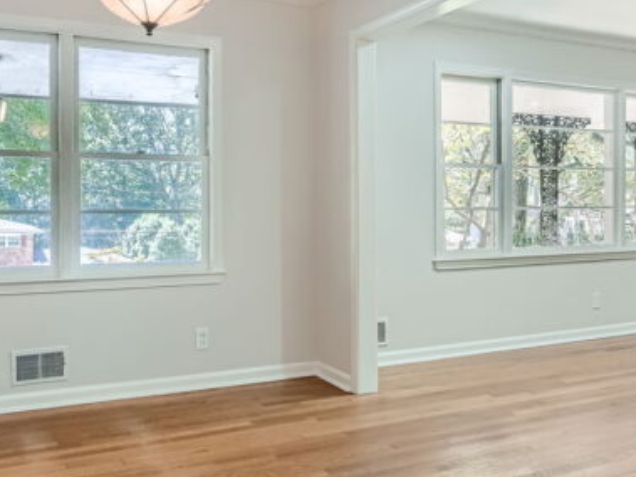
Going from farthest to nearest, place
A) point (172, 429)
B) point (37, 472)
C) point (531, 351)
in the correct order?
point (531, 351) > point (172, 429) > point (37, 472)

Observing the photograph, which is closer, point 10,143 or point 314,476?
point 314,476

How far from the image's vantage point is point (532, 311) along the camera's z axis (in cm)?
557

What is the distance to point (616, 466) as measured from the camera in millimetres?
3108

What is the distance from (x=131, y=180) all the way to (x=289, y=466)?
6.74 ft

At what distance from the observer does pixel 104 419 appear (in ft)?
11.9

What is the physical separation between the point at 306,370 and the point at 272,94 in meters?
1.97

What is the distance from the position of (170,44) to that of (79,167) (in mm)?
997

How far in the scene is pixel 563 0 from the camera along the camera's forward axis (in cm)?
464

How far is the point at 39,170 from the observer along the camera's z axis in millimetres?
3767

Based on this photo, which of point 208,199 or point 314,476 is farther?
point 208,199

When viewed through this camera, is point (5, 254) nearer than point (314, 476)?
No

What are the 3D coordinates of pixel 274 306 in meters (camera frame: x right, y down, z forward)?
(-0.31, 0.47, 4.49)

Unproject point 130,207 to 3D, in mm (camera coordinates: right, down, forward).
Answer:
(-1220, -206, 4057)

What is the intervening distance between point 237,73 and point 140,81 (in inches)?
25.6

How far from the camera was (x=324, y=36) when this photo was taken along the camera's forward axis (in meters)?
4.42

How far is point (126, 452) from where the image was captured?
10.4 ft

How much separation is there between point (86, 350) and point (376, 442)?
185cm

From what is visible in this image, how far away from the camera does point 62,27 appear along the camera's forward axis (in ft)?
12.3

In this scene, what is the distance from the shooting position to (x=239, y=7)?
167 inches

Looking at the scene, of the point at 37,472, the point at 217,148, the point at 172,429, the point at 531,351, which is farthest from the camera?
the point at 531,351

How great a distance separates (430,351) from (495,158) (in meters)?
1.70

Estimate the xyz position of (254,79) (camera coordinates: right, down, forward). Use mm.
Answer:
(-445, -1096, 4321)
